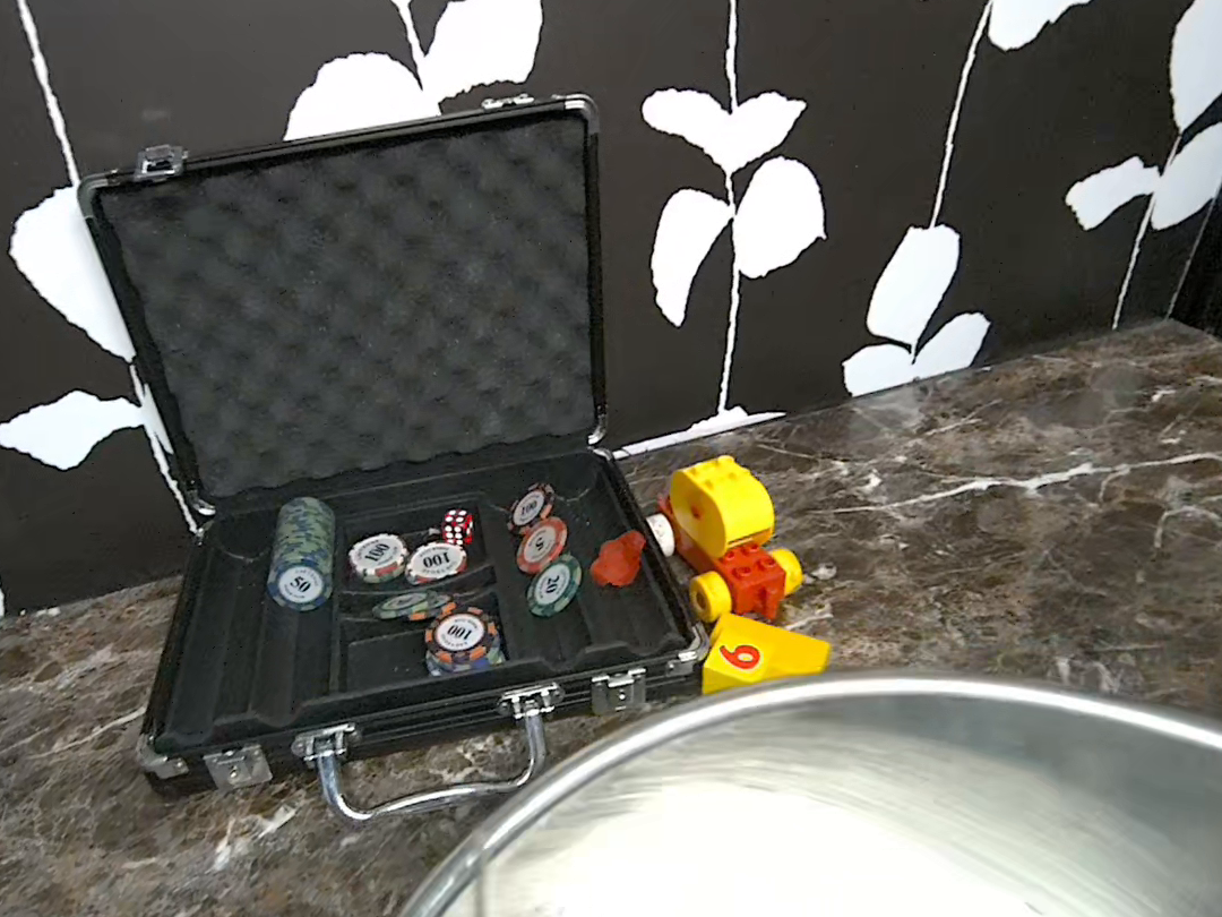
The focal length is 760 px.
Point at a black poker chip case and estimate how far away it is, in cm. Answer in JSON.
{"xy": [354, 285], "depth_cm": 47.8}
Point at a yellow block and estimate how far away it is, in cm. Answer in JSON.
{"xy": [755, 653], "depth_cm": 39.3}
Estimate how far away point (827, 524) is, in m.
0.511
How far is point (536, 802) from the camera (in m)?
0.187
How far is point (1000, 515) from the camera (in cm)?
49.7
